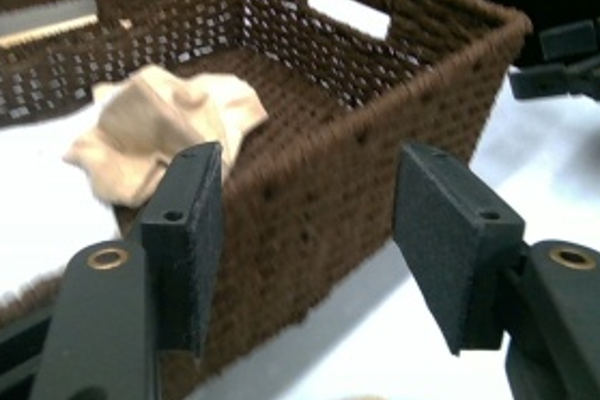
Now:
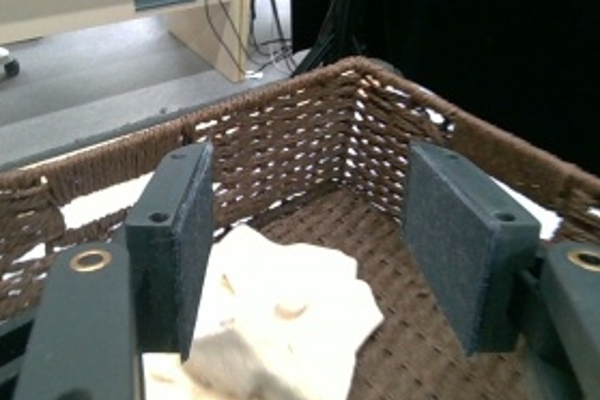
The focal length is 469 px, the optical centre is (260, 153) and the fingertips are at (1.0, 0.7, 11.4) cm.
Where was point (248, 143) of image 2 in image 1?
out of view
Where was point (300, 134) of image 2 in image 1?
out of view
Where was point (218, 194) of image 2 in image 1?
[129, 31]
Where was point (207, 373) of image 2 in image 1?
[119, 131]
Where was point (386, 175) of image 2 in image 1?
[274, 22]
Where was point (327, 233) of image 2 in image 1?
[227, 71]
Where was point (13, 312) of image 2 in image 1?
out of view
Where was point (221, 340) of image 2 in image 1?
[126, 97]
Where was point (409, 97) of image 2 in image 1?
out of view
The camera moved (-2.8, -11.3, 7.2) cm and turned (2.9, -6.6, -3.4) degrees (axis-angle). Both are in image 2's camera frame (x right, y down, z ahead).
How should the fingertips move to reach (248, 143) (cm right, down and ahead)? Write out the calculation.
In image 1: out of view, so can't triangulate
Depth by eye ≈ 31.9 cm
Right of the camera = (x − centre x) × depth ÷ focal length = (248 − 260) × 31.9 ÷ 469 = -0.8 cm
Down from the camera = (y − centre y) × depth ÷ focal length = (143 − 153) × 31.9 ÷ 469 = -0.7 cm
From the fingertips = (right, down, depth) − fingertips = (-0.8, -0.7, 31.9) − (1.0, 0.7, 11.4) = (-1.8, -1.4, 20.5) cm
If I closed now, would that point be between the fingertips? no
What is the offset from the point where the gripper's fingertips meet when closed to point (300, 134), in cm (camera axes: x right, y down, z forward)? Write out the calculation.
In image 1: out of view, so can't triangulate
Depth by eye ≈ 34.6 cm
Right of the camera = (x − centre x) × depth ÷ focal length = (300 − 260) × 34.6 ÷ 469 = 3.0 cm
Down from the camera = (y − centre y) × depth ÷ focal length = (134 − 153) × 34.6 ÷ 469 = -1.4 cm
From the fingertips = (right, down, depth) − fingertips = (3.0, -1.4, 34.6) − (1.0, 0.7, 11.4) = (2.0, -2.1, 23.2) cm
If I closed now, would that point be between the fingertips? no
